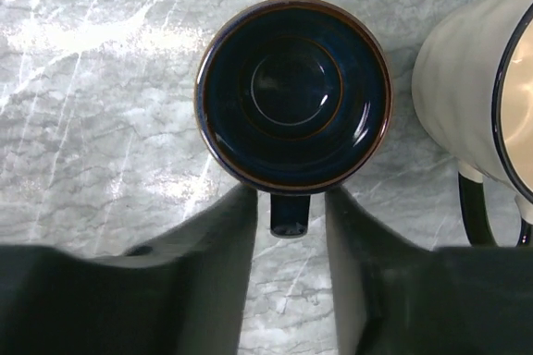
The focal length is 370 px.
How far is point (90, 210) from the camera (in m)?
0.201
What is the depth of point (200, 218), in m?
0.100
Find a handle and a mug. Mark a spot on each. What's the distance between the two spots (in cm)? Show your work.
Handle: at (289, 221), depth ≈ 13.5 cm
Mug: at (292, 99), depth ≈ 14.4 cm
Gap across the image ≈ 4.6 cm
Depth gap = 14.4 - 13.5 = 0.9 cm
Total distance = √(gap across the image² + depth gap²) = √(4.6² + 0.9²) = 4.7 cm
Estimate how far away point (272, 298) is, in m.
0.219
